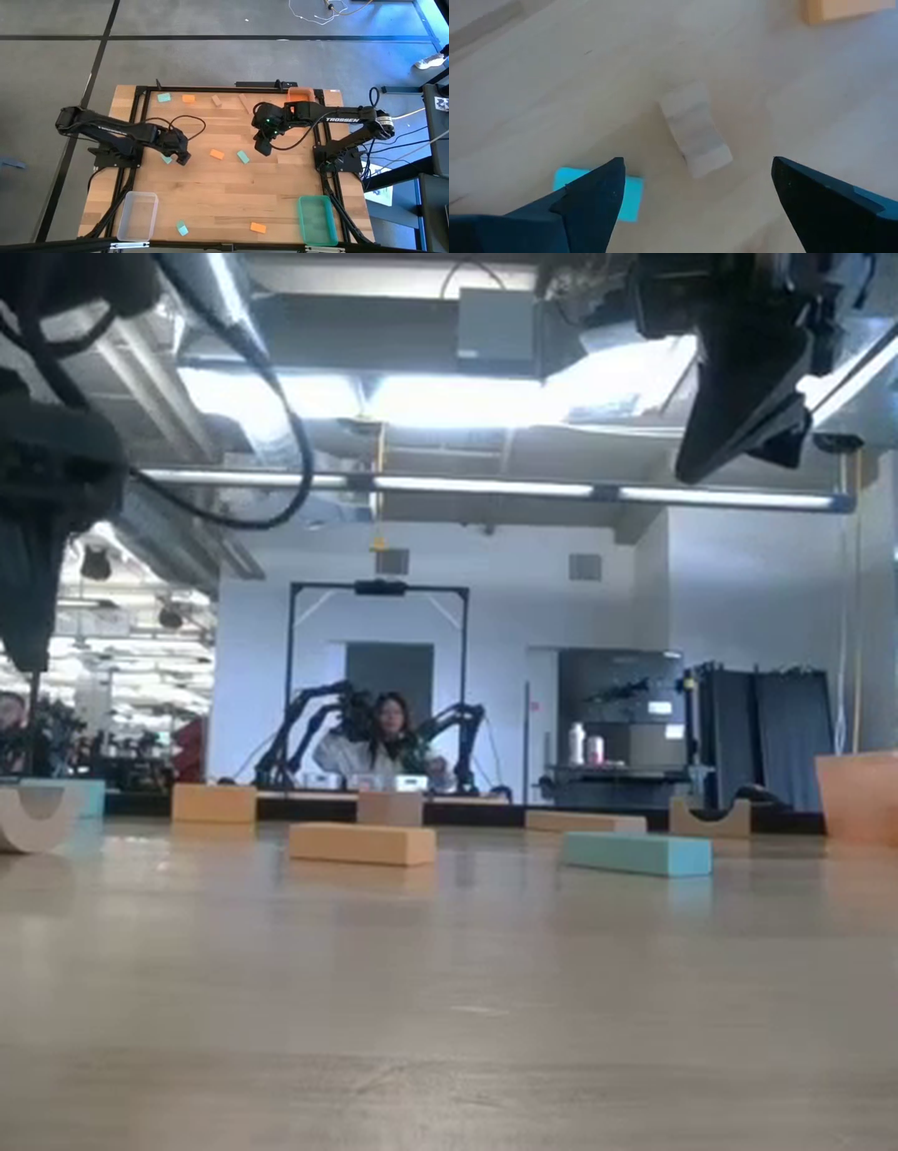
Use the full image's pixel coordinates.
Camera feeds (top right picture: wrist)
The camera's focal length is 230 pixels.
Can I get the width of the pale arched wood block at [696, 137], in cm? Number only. 3.3
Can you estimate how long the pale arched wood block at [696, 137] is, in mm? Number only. 72
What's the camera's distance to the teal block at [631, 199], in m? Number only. 0.166
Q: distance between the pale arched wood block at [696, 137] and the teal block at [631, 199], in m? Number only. 0.067
